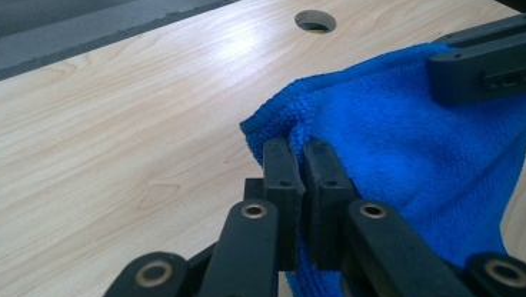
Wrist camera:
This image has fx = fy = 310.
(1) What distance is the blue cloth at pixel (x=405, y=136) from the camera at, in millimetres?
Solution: I'd estimate 134 millimetres.
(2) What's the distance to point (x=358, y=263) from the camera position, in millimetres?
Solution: 68 millimetres or so.
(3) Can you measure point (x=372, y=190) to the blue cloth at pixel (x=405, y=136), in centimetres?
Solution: Somewhere around 3.5 centimetres.
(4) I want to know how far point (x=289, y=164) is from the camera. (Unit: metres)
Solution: Approximately 0.090 metres.
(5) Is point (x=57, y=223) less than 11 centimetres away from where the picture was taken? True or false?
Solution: False
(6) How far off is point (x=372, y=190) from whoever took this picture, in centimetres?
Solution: It's roughly 11.5 centimetres from the lens.
